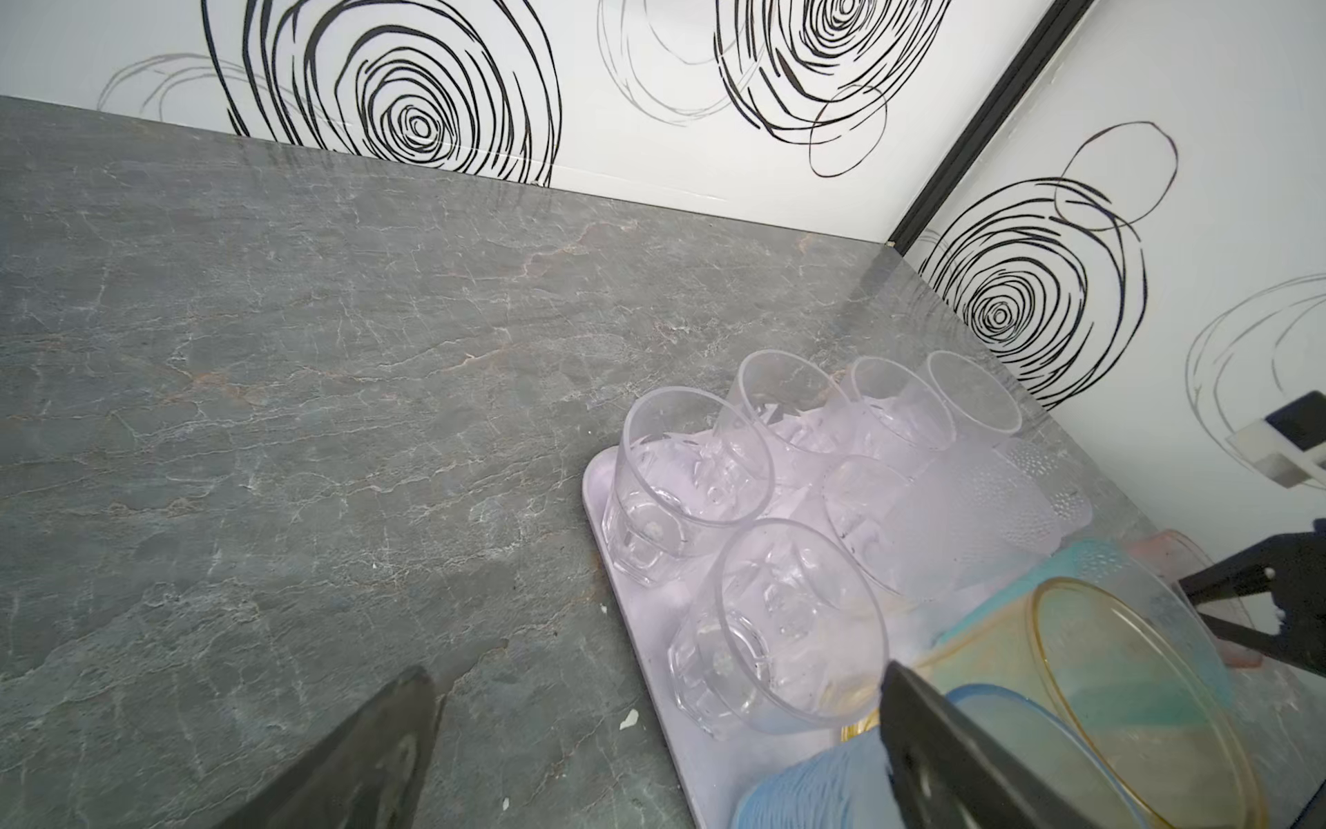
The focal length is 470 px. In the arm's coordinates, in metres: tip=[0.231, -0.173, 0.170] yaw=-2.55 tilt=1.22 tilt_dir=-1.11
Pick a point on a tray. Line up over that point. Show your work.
Tray: pixel (720, 769)
Going straight down, the gripper lands at: (535, 790)
Error right in the picture ≈ 0.091 m
Error up in the picture ≈ 0.010 m
Picture right, in the arm's axes = (cos(yaw), sin(yaw)) = (cos(-2.55), sin(-2.55)) = (-0.830, -0.558)
Picture up, in the arm's axes = (-sin(yaw), cos(yaw)) = (0.558, -0.830)
Move = error right × picture right + error up × picture up = 0.091 × (-0.830, -0.558) + 0.010 × (0.558, -0.830) = (-0.070, -0.059) m
New position = tip + move = (0.231, -0.173) + (-0.070, -0.059) = (0.161, -0.232) m
Length of the move = √((-0.070)² + (-0.059)²) = 0.092 m
Already lined up (within 0.02 m)? 0.092 ≥ 0.02, so no
